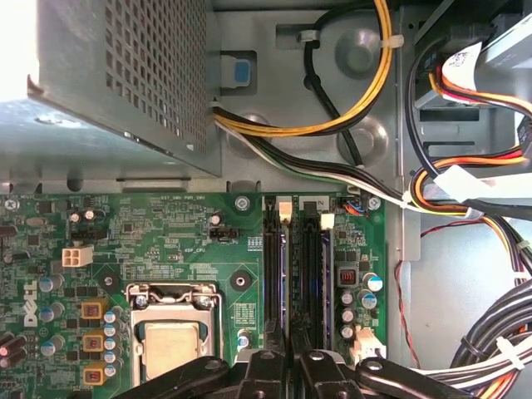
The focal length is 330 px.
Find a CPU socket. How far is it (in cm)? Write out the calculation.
Pixel: (170, 333)
Edges: (131, 335), (222, 328)
Apparent size = sqrt((222 - 131)^2 + (335 - 328)^2) = 91 px
Real size ≈ 5.0 cm
Distance from the camera = focal length * real size / apparent size = 330 * 5.0 / 91 = 18.1 cm
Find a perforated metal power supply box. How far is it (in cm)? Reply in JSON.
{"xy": [125, 75], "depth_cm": 7.0}
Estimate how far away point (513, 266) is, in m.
0.142
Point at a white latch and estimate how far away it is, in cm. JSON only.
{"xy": [283, 204], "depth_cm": 16.6}
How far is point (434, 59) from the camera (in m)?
0.139
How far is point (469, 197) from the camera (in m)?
0.117
